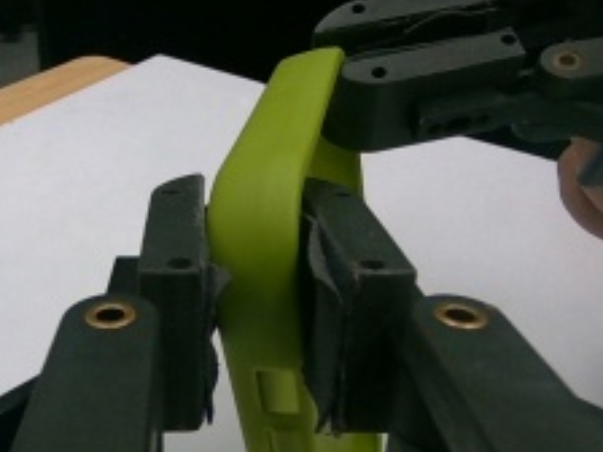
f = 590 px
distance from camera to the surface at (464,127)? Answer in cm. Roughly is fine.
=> approx. 14 centimetres
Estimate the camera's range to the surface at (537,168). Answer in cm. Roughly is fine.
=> approx. 49 centimetres
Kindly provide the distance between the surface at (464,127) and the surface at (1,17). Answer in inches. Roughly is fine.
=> approx. 103 inches
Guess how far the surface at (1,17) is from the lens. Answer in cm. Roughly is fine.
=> approx. 227 centimetres
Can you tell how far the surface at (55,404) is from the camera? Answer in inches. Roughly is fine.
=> approx. 2 inches
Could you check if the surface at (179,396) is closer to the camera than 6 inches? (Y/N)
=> Y
